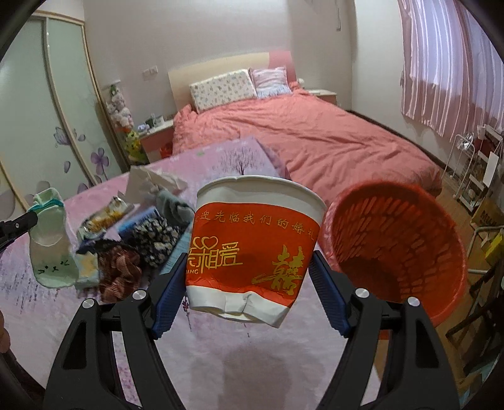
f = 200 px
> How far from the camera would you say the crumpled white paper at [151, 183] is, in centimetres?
Approximately 30.9 cm.
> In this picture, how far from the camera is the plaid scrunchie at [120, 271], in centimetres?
Approximately 19.3 cm.
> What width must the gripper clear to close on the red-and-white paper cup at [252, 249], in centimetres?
Approximately 6.5 cm.
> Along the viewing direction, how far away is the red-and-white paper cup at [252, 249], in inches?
Approximately 3.6 in.
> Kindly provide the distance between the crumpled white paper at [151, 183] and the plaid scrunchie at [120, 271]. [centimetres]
Approximately 16.9 cm.
